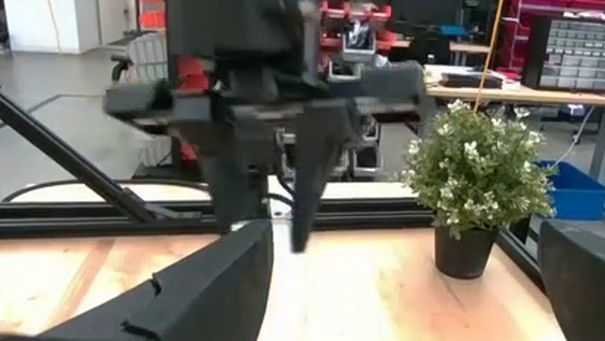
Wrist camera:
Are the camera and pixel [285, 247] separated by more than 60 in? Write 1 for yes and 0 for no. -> 0
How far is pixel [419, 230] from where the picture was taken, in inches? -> ~27.9 in
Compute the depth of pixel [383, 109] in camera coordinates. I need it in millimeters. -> ~249 mm
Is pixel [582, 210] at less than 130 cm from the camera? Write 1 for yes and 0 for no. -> 0
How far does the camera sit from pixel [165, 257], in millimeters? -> ~626 mm
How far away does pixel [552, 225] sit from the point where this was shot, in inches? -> ~3.7 in
